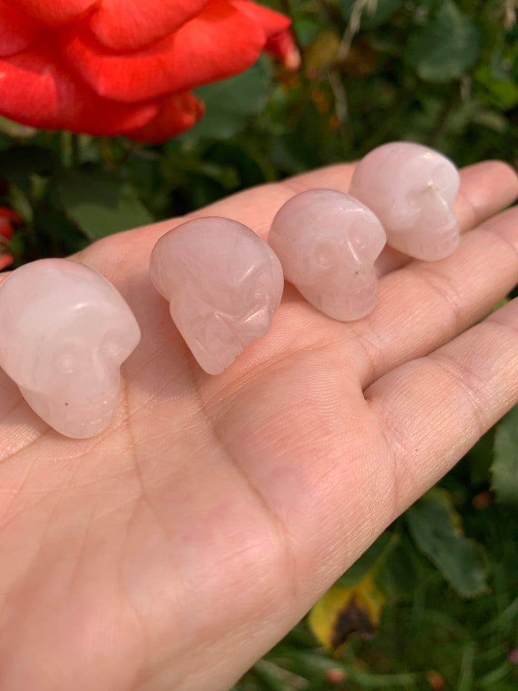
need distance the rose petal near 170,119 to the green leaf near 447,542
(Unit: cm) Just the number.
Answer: 17.7
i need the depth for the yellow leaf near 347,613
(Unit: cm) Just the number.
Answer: 33.8
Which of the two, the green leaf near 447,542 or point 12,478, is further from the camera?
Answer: green leaf near 447,542
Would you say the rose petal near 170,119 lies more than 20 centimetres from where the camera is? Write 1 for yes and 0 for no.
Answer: 1
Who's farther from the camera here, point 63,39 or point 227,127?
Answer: point 227,127
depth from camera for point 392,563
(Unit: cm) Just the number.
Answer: 34.7
